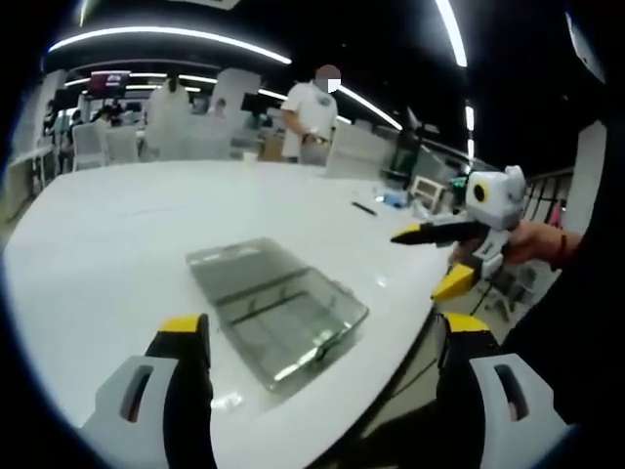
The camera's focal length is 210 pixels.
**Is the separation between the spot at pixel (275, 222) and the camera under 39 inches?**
yes

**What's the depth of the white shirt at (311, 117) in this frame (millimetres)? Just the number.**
1504

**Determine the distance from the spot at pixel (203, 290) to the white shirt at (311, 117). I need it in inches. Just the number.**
63.0

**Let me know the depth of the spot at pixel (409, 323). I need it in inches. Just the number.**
12.1

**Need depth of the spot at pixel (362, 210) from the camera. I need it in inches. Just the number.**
32.4

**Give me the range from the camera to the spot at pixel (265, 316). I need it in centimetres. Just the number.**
26.1

